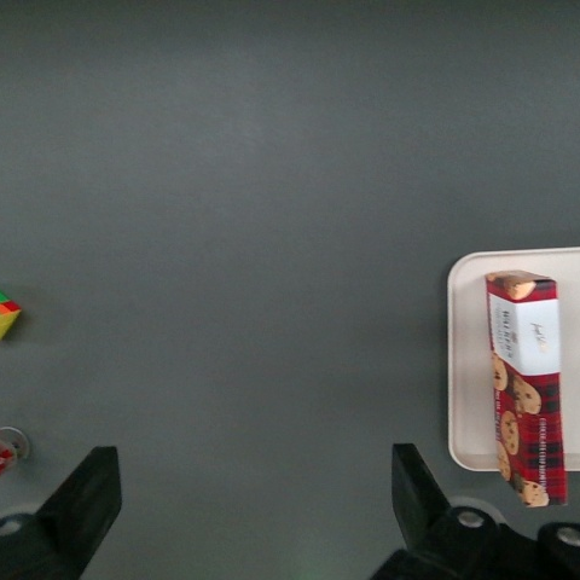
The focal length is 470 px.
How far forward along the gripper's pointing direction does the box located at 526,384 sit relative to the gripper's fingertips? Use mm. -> About 282 millimetres.
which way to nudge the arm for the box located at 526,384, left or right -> Right.
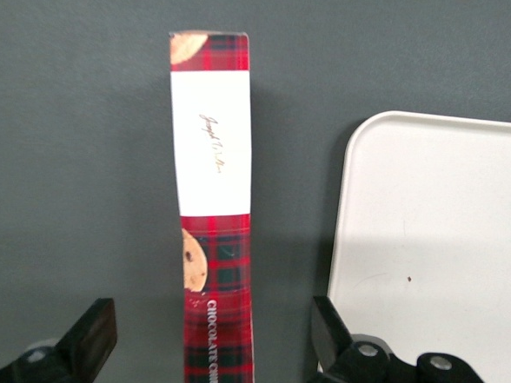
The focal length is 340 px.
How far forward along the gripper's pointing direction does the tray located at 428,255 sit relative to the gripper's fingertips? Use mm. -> About 103 millimetres.
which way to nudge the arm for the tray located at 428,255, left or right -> Right.
